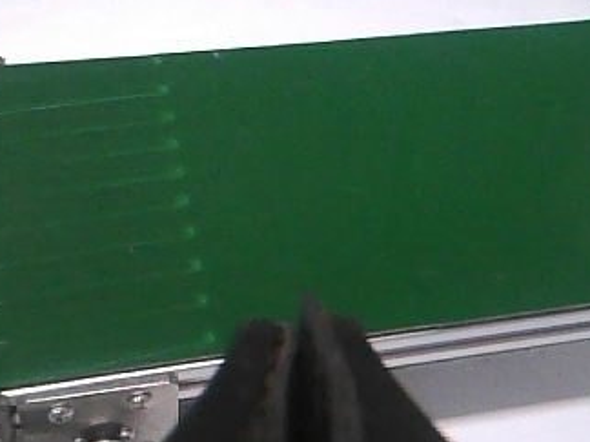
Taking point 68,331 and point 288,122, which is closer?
point 68,331

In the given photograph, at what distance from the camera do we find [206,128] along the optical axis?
1.161 ft

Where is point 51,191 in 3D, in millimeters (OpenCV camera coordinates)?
(-89, -11, 327)

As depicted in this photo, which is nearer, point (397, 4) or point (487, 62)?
point (487, 62)

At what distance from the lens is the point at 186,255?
315 millimetres

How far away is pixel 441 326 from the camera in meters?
0.31

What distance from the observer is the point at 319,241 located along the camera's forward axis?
12.74 inches

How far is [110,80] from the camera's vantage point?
366 millimetres

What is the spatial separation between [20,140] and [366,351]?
0.26 m

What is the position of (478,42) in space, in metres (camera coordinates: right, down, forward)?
(0.082, -0.080, 0.398)

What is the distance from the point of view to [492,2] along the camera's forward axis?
1.746ft

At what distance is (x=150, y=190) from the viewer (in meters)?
0.33

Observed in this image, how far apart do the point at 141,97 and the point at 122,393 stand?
12.9 cm

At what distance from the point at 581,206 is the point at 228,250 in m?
0.14

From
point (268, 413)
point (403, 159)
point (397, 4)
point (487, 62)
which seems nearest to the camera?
point (268, 413)

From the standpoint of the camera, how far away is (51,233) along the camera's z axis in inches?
12.44

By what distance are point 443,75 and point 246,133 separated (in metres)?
0.09

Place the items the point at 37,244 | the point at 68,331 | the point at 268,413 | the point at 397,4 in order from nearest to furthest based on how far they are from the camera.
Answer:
the point at 268,413, the point at 68,331, the point at 37,244, the point at 397,4

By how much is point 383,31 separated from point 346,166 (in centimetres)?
18.5

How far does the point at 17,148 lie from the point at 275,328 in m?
0.25

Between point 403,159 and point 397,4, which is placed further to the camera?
point 397,4

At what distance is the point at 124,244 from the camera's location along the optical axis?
1.037 feet

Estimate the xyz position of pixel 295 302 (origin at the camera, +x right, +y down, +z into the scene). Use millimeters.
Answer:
(0, 28, 307)
